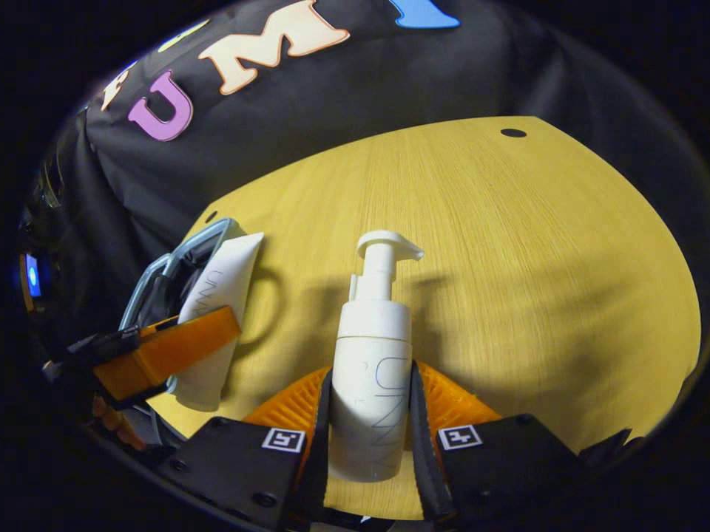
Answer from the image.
[request] How far is the surface at (504,188) from where the picture was taken? (in centimeters) Use a full sentence.
[reply] In this image, the depth of the surface at (504,188) is roughly 26.5 centimetres.
[request] What depth does the camera see the surface at (546,212) at? (in centimeters) Use a full sentence.
[reply] The surface at (546,212) appears at a camera distance of 21.3 centimetres.
[request] Distance between the surface at (455,234) and the surface at (546,212) please
(in centimeters) Use a full sentence.
[reply] The distance from the surface at (455,234) to the surface at (546,212) is 12.7 centimetres.
[request] Please determine how far apart the surface at (504,188) and the surface at (371,321) are. (in centimeters) Use a full sentence.
[reply] Measured in 3D, the distance from the surface at (504,188) to the surface at (371,321) is 28.7 centimetres.
[request] Could you check which is nearer to the camera, the surface at (455,234) or the surface at (441,297)? Use a full sentence.
[reply] In the depth comparison of the surface at (455,234) and the surface at (441,297), the closer one is the surface at (441,297).
[request] If I'm looking through this camera, how far away is the surface at (486,353)? (in centimeters) Use a full sentence.
[reply] From the viewpoint of this photo, the surface at (486,353) is 16.5 centimetres away.
[request] depth from camera for the surface at (371,321)
(in centimeters) Use a full sentence.
[reply] From the lens, the surface at (371,321) is about 12.3 centimetres away.
[request] How far does the surface at (469,406) lie from the point of view of this shot? (in centimeters) Use a full sentence.
[reply] The distance between the lens and the surface at (469,406) is 8.4 centimetres.
